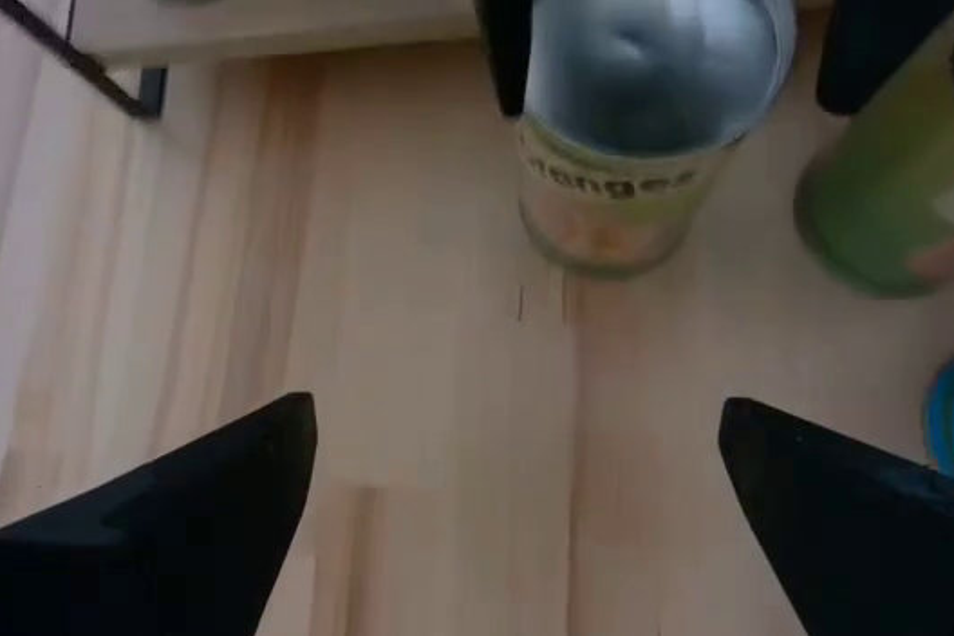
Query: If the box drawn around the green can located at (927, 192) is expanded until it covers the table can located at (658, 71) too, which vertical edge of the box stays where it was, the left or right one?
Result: right
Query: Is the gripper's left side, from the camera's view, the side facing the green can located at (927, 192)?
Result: no
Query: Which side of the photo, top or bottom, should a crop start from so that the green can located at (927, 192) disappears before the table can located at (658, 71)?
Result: bottom
